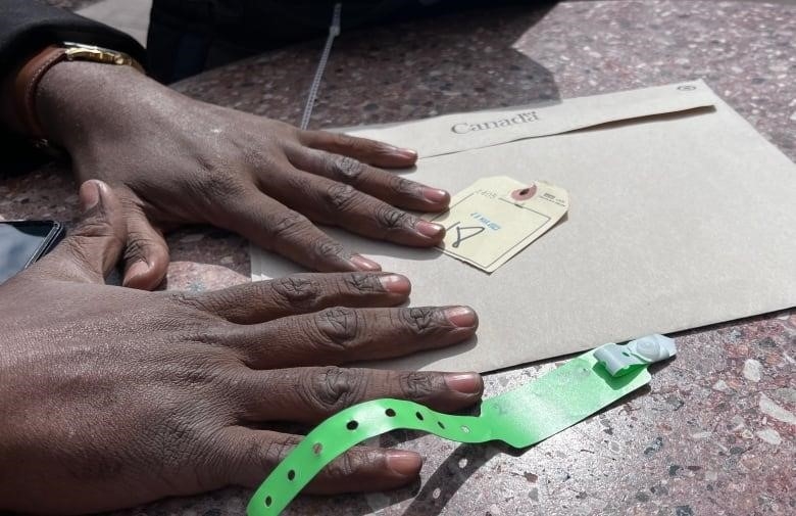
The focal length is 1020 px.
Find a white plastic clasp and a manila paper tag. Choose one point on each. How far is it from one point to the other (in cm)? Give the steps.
White plastic clasp: at (635, 354), depth: about 40.2 cm
Manila paper tag: at (499, 219), depth: about 47.7 cm
Offset across the image: about 7.2 cm
Depth offset = 47.7 - 40.2 = 7.5 cm
Straight-line distance = sqrt(offset across the image^2 + depth offset^2) = sqrt(7.2^2 + 7.5^2) = 10.4 cm
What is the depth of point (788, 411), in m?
0.385
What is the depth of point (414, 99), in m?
0.572
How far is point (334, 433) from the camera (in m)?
0.351
